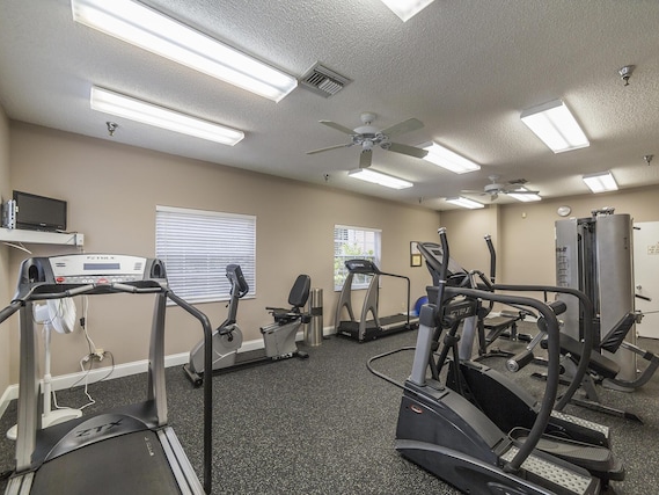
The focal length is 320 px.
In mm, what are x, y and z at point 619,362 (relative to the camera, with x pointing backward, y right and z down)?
(-3314, 3197, 1261)

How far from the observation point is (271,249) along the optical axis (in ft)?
16.8

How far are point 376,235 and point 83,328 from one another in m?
5.16

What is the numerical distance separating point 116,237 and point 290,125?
95.4 inches

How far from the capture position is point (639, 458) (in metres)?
2.12

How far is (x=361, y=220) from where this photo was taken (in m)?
6.52

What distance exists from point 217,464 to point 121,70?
2.85 metres

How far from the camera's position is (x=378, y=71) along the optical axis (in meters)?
2.25

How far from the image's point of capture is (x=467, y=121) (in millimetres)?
2988

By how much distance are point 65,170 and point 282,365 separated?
328 cm

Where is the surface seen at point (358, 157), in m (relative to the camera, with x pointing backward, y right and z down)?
(-4.14, 0.39, -1.19)

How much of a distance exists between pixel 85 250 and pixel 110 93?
189 cm

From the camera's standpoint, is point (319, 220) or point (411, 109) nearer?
point (411, 109)

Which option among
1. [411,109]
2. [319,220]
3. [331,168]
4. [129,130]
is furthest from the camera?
[319,220]

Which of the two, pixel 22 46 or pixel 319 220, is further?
pixel 319 220

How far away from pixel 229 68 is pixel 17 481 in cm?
266

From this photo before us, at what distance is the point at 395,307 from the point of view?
7215 mm

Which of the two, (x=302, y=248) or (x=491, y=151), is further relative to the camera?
(x=302, y=248)

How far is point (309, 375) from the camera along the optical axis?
3.81 meters

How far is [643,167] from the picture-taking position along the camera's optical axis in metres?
4.30

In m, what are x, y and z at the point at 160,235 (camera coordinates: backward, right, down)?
(-4.17, -2.15, -0.15)

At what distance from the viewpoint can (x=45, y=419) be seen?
2.69 m

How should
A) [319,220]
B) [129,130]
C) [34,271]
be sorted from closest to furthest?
1. [34,271]
2. [129,130]
3. [319,220]
